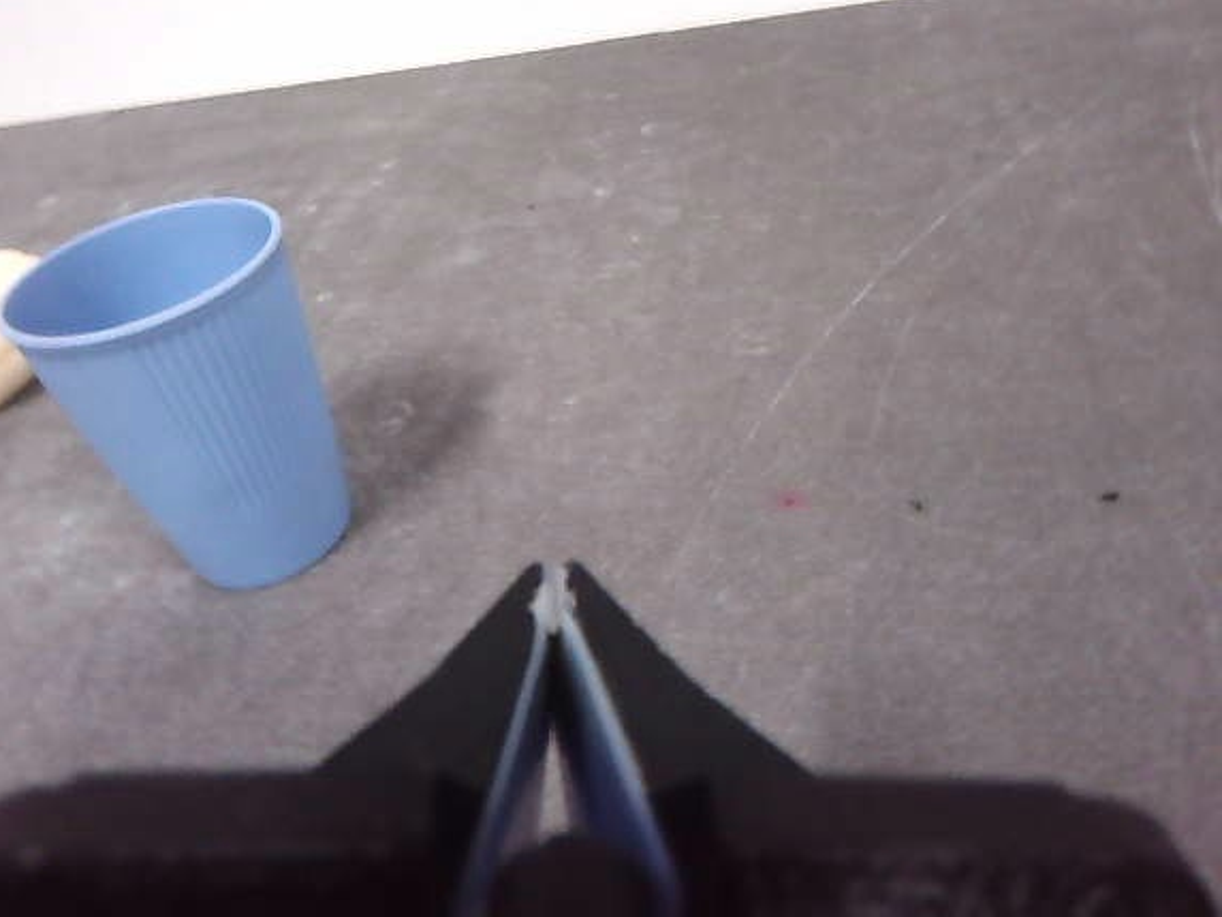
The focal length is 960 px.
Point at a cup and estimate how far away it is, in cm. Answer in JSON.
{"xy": [161, 323], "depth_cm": 24.4}
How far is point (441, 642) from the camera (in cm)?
28.2
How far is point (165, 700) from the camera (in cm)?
28.4
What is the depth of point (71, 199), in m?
0.66
